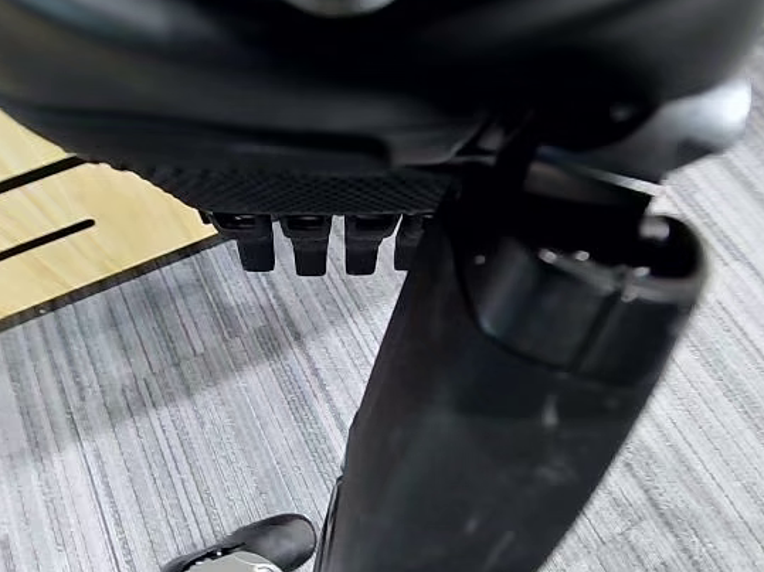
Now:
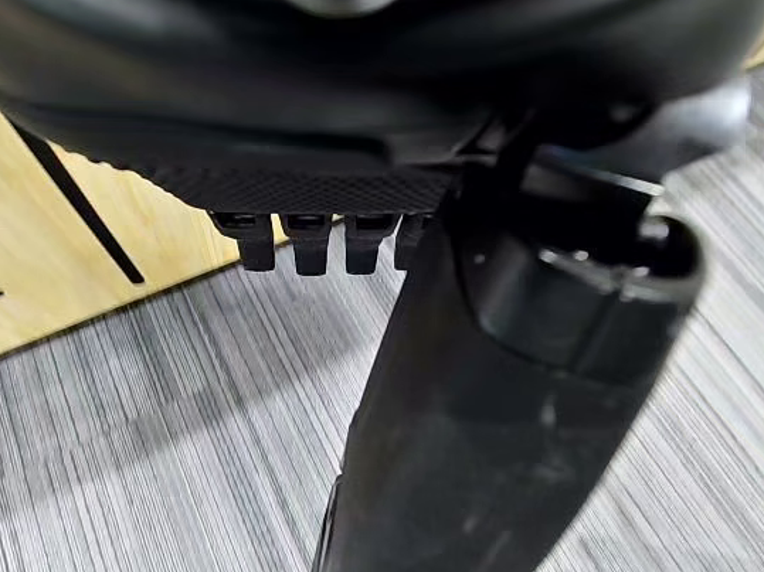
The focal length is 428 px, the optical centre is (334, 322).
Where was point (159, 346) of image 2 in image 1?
[220, 285]
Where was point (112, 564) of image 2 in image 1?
[188, 478]
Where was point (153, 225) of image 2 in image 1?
hidden
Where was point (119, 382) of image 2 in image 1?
[186, 319]
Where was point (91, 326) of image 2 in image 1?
[156, 267]
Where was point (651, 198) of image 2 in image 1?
on the gripper
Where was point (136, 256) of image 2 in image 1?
hidden
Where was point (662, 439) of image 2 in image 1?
[707, 373]
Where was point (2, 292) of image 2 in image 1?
[92, 220]
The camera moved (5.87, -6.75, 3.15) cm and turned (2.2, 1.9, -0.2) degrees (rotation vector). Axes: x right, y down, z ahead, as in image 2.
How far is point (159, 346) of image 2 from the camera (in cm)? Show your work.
In image 1: (220, 285)
Lens distortion: small
Without the rotation = (220, 285) rotated by (-2.2, -1.9, 0.2) degrees = (205, 301)
Shift in x = 205 − 159 = 46 px
Pixels from centre = 205 − 334 = -129 px
Depth = (focal length × move right − pixels from centre × move ahead) / shift = (428 × 5.87 − (-129) × 3.15) / 46 = (2512.36 − (-406.35)) / 46 = 2918.71 / 46 = 63.5 cm
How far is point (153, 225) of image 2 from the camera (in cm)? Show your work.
In image 1: hidden, so can't triangulate
Depth ≈ 48.0 cm
